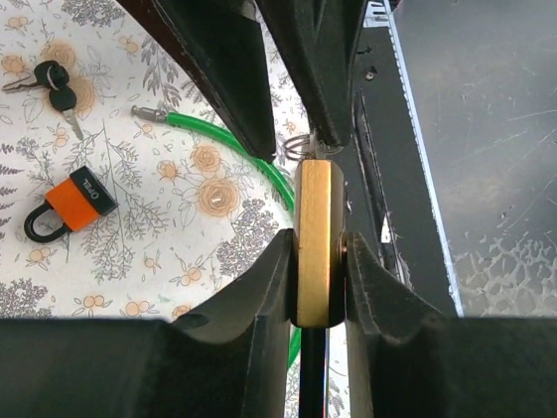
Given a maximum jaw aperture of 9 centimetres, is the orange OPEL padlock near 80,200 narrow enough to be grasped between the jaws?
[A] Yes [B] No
[A] Yes
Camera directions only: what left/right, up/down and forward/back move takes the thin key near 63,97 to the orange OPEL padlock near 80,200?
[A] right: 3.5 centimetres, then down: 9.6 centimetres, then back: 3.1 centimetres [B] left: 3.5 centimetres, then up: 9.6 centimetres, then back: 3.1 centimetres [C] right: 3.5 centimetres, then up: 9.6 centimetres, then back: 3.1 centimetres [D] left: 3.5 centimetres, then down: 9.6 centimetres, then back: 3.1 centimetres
[A] right: 3.5 centimetres, then down: 9.6 centimetres, then back: 3.1 centimetres
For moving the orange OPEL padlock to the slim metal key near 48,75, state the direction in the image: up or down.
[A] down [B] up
[B] up
